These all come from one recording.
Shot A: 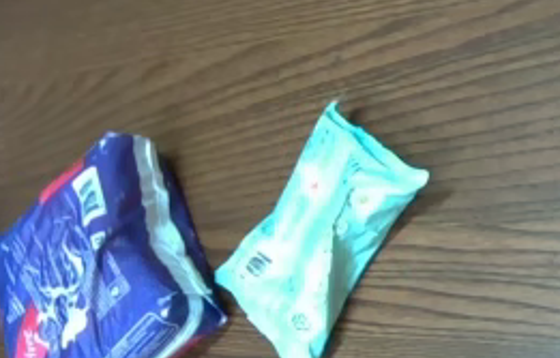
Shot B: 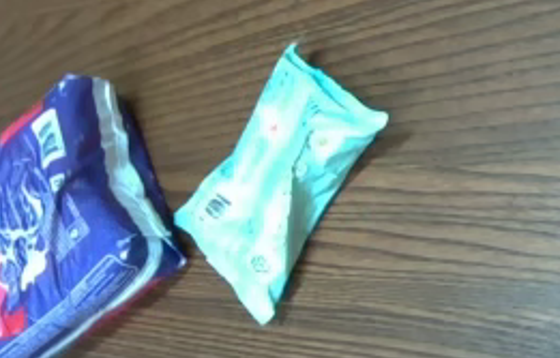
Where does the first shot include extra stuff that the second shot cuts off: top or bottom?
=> top
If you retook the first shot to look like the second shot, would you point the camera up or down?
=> down
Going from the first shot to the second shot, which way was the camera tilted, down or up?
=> down
